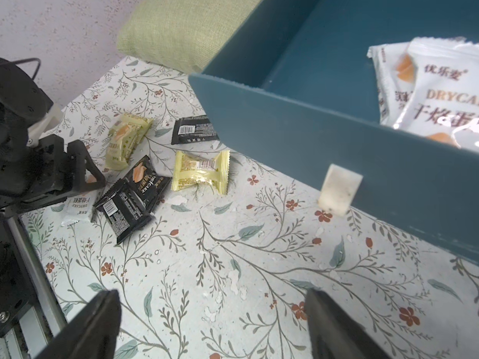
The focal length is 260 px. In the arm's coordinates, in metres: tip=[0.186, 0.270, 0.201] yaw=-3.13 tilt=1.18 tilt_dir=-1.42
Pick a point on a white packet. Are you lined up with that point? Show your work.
White packet: pixel (477, 83)
Going straight down, the gripper lands at: (277, 356)
Error right in the picture ≈ 0.126 m
Error up in the picture ≈ 0.079 m
Picture right, in the arm's axes = (cos(yaw), sin(yaw)) = (cos(-3.13), sin(-3.13)) = (-1.000, -0.012)
Picture up, in the arm's axes = (-sin(yaw), cos(yaw)) = (0.012, -1.000)
Move = error right * picture right + error up * picture up = 0.126 * (-1.000, -0.012) + 0.079 * (0.012, -1.000) = (-0.125, -0.081) m
Target = tip + move = (0.186, 0.270) + (-0.125, -0.081) = (0.061, 0.189) m
Distance to move = sqrt((-0.125)^2 + (-0.081)^2) = 0.149 m
Lined up (within 0.02 m)? 0.149 >= 0.02, so no
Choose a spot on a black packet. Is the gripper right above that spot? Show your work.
Black packet: pixel (128, 216)
Going straight down, the gripper lands at: (277, 356)
Error right in the picture ≈ -0.173 m
Error up in the picture ≈ 0.146 m
Picture right, in the arm's axes = (cos(yaw), sin(yaw)) = (cos(-3.13), sin(-3.13)) = (-1.000, -0.012)
Picture up, in the arm's axes = (-sin(yaw), cos(yaw)) = (0.012, -1.000)
Move = error right * picture right + error up * picture up = -0.173 * (-1.000, -0.012) + 0.146 * (0.012, -1.000) = (0.175, -0.144) m
Target = tip + move = (0.186, 0.270) + (0.175, -0.144) = (0.361, 0.126) m
Distance to move = sqrt(0.175^2 + (-0.144)^2) = 0.227 m
Lined up (within 0.02 m)? 0.227 >= 0.02, so no
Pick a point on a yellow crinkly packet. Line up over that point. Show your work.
Yellow crinkly packet: pixel (195, 170)
Going straight down, the gripper lands at: (277, 356)
Error right in the picture ≈ -0.074 m
Error up in the picture ≈ 0.187 m
Picture right, in the arm's axes = (cos(yaw), sin(yaw)) = (cos(-3.13), sin(-3.13)) = (-1.000, -0.012)
Picture up, in the arm's axes = (-sin(yaw), cos(yaw)) = (0.012, -1.000)
Move = error right * picture right + error up * picture up = -0.074 * (-1.000, -0.012) + 0.187 * (0.012, -1.000) = (0.076, -0.186) m
Target = tip + move = (0.186, 0.270) + (0.076, -0.186) = (0.262, 0.084) m
Distance to move = sqrt(0.076^2 + (-0.186)^2) = 0.201 m
Lined up before the move (within 0.02 m)? 0.201 >= 0.02, so no
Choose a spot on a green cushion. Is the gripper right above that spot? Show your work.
Green cushion: pixel (184, 20)
Going straight down, the gripper lands at: (277, 356)
Error right in the picture ≈ -0.064 m
Error up in the picture ≈ 0.382 m
Picture right, in the arm's axes = (cos(yaw), sin(yaw)) = (cos(-3.13), sin(-3.13)) = (-1.000, -0.012)
Picture up, in the arm's axes = (-sin(yaw), cos(yaw)) = (0.012, -1.000)
Move = error right * picture right + error up * picture up = -0.064 * (-1.000, -0.012) + 0.382 * (0.012, -1.000) = (0.069, -0.381) m
Target = tip + move = (0.186, 0.270) + (0.069, -0.381) = (0.255, -0.111) m
Distance to move = sqrt(0.069^2 + (-0.381)^2) = 0.387 m
Lined up (within 0.02 m)? 0.387 >= 0.02, so no
